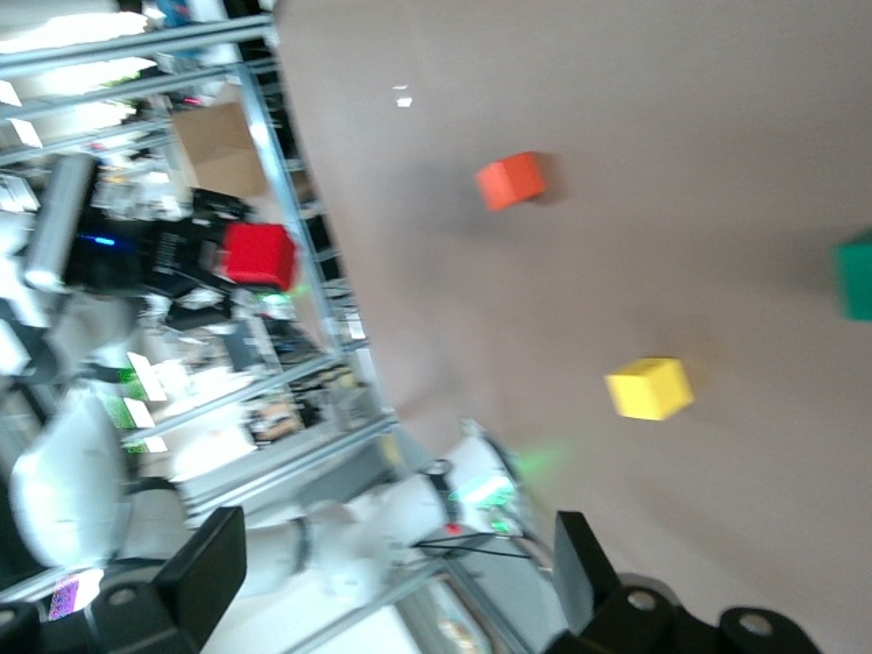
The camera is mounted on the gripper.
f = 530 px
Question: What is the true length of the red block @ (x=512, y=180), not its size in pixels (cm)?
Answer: I'd say 7.2 centimetres.

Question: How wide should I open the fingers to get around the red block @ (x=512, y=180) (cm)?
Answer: The red block @ (x=512, y=180): about 5.1 centimetres.

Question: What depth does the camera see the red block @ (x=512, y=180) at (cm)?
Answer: 60.5 centimetres.

